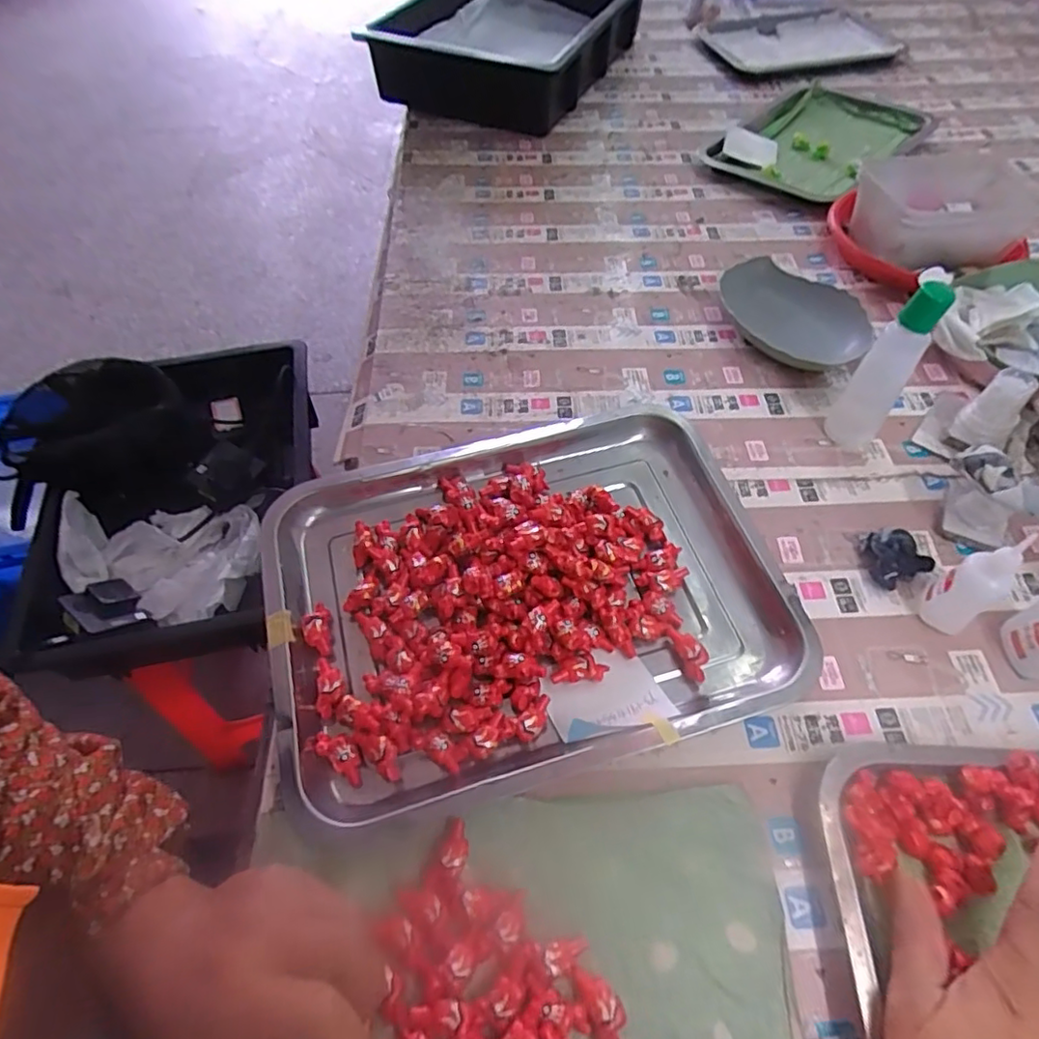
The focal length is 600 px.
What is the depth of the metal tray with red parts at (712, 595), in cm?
43.4
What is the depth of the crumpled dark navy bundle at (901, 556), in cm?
45.0
